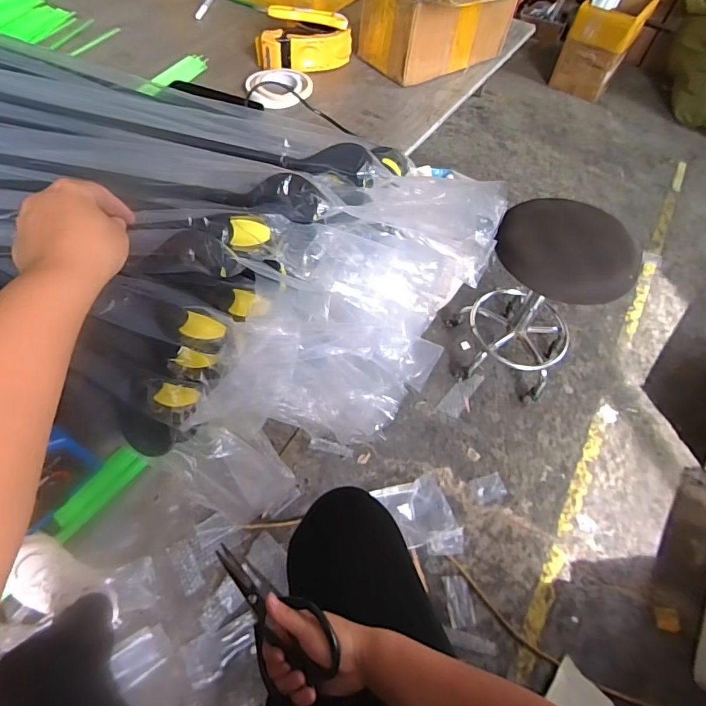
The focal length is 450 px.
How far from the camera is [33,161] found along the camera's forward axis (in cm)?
41.8

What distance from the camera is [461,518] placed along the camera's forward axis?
111.3 cm

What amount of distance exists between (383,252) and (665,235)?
1533 mm

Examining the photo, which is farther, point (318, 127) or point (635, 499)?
point (635, 499)

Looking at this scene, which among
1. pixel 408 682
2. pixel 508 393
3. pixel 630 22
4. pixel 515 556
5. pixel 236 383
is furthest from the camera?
pixel 630 22

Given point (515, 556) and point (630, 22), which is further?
point (630, 22)

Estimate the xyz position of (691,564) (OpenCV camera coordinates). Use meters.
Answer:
(0.715, 0.442, 1.006)

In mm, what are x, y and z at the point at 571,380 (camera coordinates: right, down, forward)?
(618, 72, 1289)

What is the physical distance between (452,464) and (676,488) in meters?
0.507

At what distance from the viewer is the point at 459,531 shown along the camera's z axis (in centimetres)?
109.1

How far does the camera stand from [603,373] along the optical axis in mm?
1292

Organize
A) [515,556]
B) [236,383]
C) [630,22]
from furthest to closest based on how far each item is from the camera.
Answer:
[630,22], [515,556], [236,383]

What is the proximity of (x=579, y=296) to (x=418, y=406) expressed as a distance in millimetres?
520

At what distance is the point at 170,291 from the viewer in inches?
14.98

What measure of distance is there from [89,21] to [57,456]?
0.883 meters

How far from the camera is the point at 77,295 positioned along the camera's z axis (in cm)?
27.7

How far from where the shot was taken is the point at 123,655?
3.092ft

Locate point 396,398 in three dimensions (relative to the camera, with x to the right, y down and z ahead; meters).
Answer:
(0.040, 0.039, 0.415)

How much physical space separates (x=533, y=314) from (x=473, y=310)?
0.166 m

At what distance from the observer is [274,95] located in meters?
0.683

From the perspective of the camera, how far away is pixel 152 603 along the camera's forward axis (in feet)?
3.288

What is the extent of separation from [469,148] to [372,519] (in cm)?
162.7
